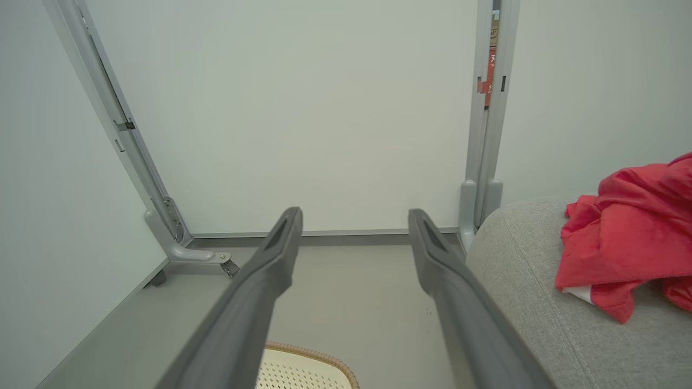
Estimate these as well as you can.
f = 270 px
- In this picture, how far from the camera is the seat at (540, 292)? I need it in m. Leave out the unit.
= 0.288
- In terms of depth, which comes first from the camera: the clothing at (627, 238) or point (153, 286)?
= clothing at (627, 238)
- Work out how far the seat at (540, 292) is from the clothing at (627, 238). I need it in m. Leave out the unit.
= 0.100
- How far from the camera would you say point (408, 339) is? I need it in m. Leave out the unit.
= 0.592
